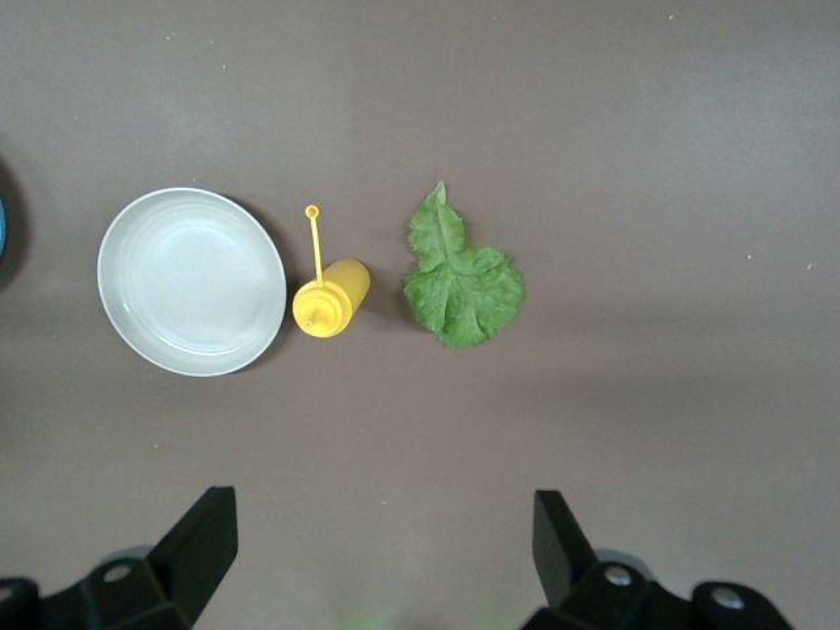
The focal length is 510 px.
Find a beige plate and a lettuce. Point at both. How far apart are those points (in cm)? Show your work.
Beige plate: pixel (192, 281), depth: about 54.4 cm
Lettuce: pixel (458, 278), depth: about 52.8 cm
Difference across the image: about 28.5 cm
Depth difference = 54.4 - 52.8 = 1.6 cm
Total distance = sqrt(difference across the image^2 + depth difference^2) = sqrt(28.5^2 + 1.6^2) = 28.5 cm
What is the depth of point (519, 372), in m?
0.567
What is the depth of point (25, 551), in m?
0.639
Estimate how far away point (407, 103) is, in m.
0.501
